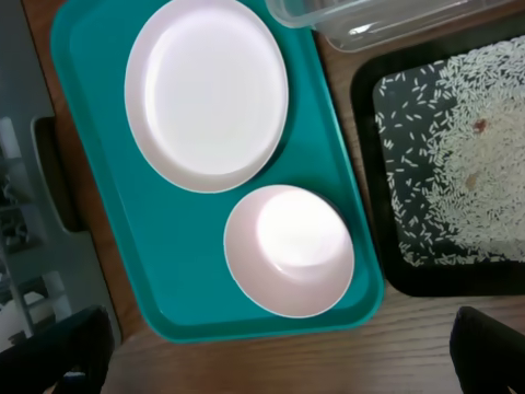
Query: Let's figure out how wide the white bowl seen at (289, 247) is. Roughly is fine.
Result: 13 centimetres.
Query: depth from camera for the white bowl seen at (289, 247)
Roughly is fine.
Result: 36 centimetres.
